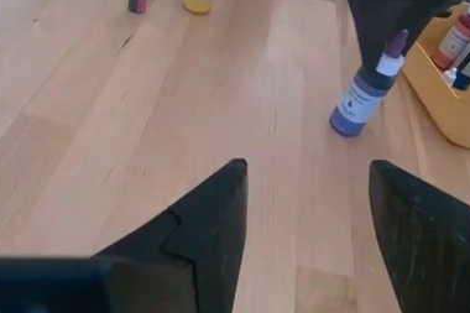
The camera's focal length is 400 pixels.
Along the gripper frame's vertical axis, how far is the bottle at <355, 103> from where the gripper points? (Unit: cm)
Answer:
down by 6.1
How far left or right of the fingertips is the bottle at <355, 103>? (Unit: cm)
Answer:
right by 7.0
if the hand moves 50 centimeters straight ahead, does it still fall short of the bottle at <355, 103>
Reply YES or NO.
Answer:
NO
